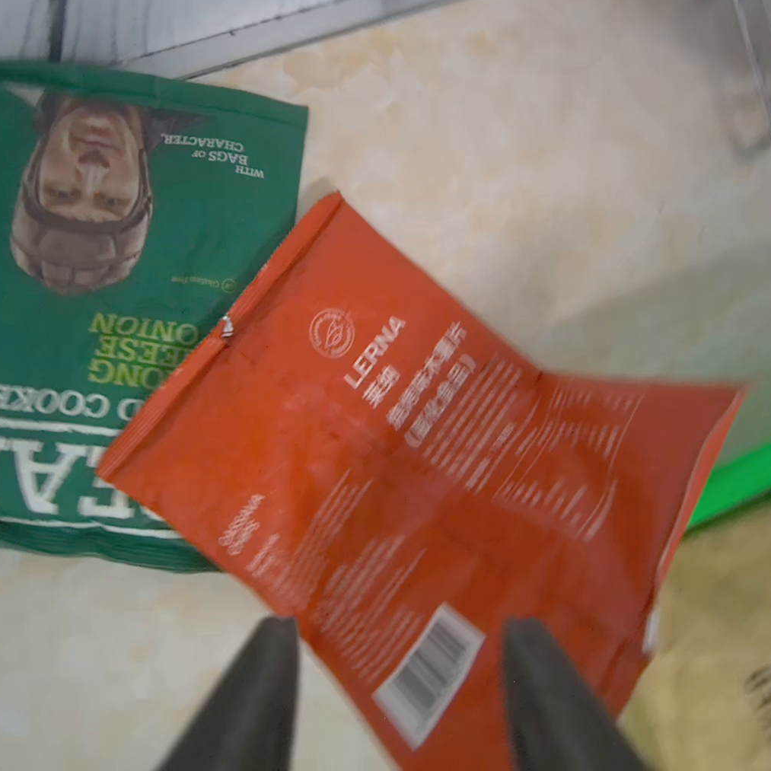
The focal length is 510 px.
[request] The dark green REAL bag near [116, 208] on the left side of the tool? Yes or no?
[reply] Yes
[request] In 3D, how far are the fingertips from the orange-red bag near [334, 392]? Use centimeters. Leave out the unit.
[reply] 19.7
[request] Moving forward 10 cm along where it's aimed, does the hand stay short of the dark green REAL bag near [116, 208]? Yes or no?
[reply] Yes
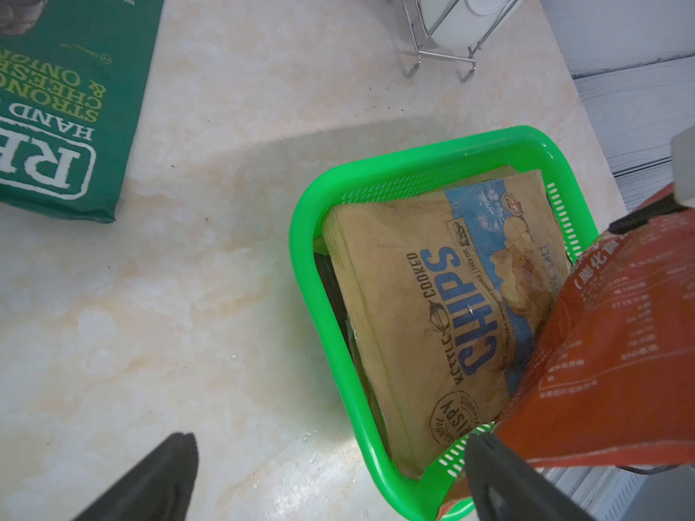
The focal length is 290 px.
[request] The bright green basket near [409, 172] on the left side of the tool? Yes or no?
[reply] No
[request] In 3D, how far are the fingertips from the dark green REAL bag near [21, 78]? Use centimeters. Leave out the unit.
[reply] 33.2
[request] Moving forward 40 cm along where it's aimed, does the hand stay short of the bright green basket near [409, 172]? Yes or no?
[reply] No
